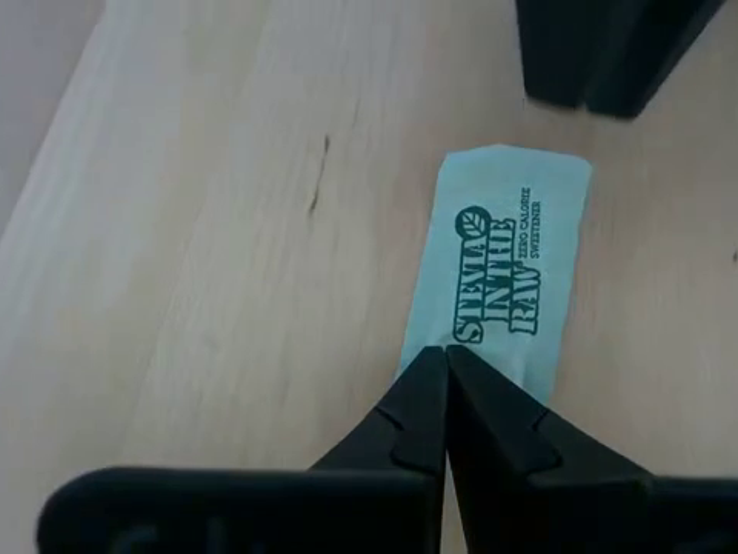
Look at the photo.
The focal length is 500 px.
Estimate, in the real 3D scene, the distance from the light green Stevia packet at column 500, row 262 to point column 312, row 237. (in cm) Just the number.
4.2
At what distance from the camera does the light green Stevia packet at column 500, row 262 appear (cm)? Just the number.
10.4
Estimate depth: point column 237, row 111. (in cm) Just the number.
12.4
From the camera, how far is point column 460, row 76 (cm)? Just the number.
12.4
